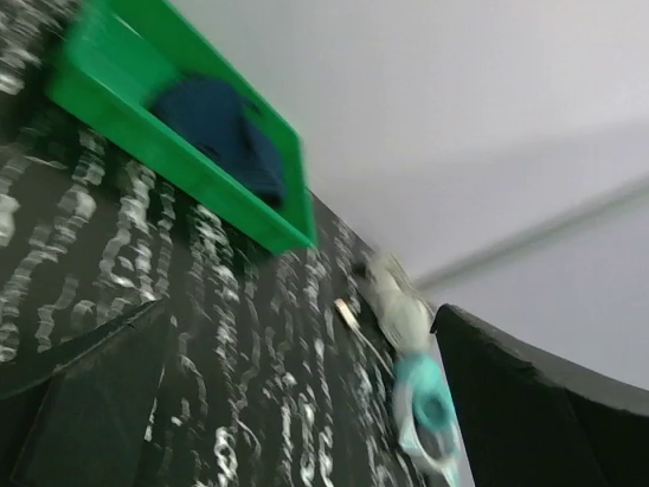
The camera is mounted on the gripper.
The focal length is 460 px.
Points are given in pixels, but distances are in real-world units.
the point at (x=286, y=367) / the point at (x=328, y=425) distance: 0.10 m
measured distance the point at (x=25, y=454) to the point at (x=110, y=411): 0.03 m
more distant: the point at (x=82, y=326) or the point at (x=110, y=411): the point at (x=82, y=326)
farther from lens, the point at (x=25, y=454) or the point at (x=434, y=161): the point at (x=434, y=161)
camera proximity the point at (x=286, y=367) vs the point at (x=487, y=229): the point at (x=286, y=367)
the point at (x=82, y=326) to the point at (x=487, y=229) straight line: 0.88 m
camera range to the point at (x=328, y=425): 0.58 m
